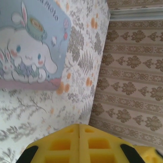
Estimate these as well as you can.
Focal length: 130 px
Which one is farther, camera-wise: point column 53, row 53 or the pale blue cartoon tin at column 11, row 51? point column 53, row 53
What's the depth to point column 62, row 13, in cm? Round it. approx. 21 centimetres
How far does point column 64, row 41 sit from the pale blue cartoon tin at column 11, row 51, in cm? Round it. approx. 11 centimetres
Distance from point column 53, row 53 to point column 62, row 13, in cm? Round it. approx. 7 centimetres
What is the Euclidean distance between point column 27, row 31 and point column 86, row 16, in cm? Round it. approx. 36 centimetres
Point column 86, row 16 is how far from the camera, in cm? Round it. approx. 46 centimetres
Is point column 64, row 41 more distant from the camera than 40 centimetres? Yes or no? no
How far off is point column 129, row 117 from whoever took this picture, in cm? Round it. approx. 66 centimetres
